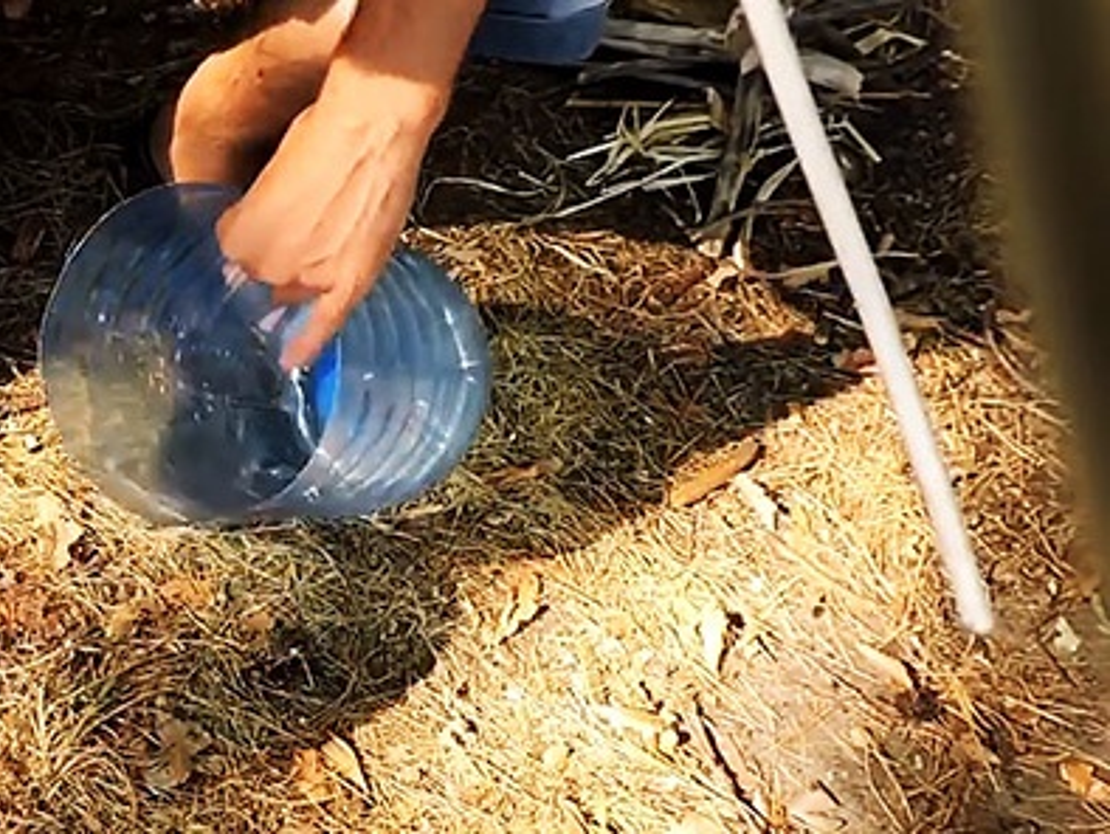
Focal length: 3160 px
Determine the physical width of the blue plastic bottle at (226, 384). 0.5 feet
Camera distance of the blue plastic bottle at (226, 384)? 4.5 feet
